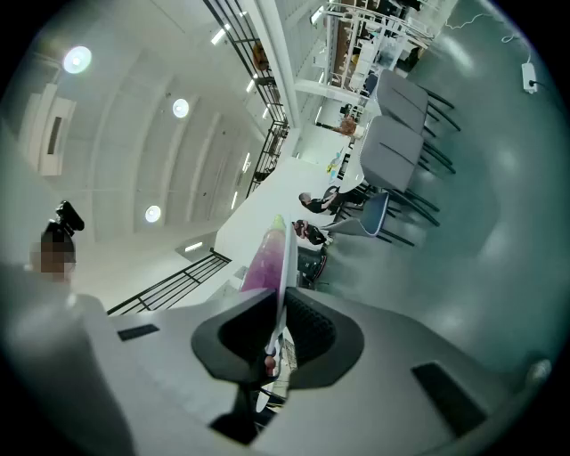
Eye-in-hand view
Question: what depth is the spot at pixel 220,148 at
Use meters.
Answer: 5.765 m.

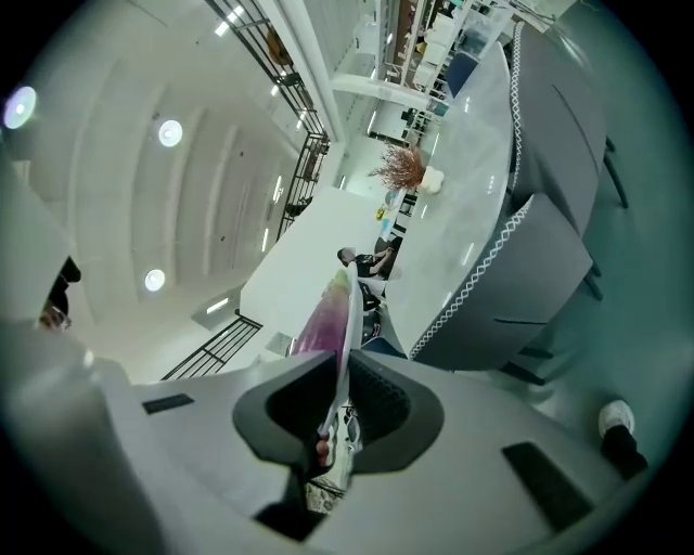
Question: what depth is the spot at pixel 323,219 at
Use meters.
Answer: 3.343 m.

